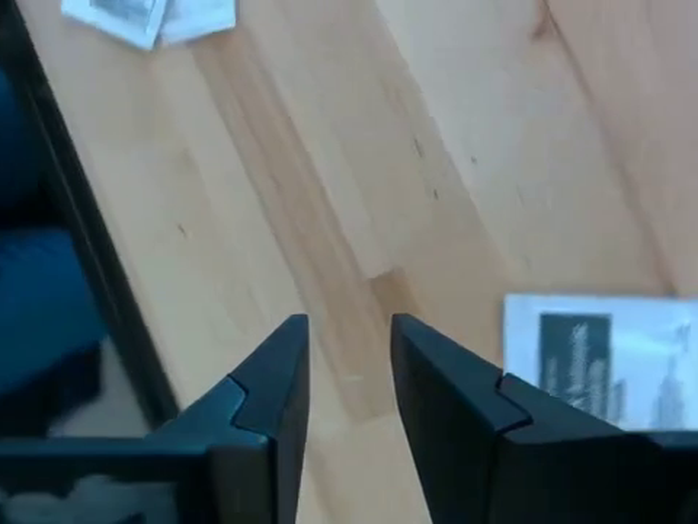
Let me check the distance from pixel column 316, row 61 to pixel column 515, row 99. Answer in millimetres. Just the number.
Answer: 69
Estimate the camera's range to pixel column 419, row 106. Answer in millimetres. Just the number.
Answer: 160
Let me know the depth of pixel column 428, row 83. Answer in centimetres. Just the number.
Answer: 15.9
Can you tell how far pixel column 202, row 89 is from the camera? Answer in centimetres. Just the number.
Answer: 18.1
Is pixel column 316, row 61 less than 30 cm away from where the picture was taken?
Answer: yes
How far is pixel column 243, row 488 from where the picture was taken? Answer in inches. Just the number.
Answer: 1.6
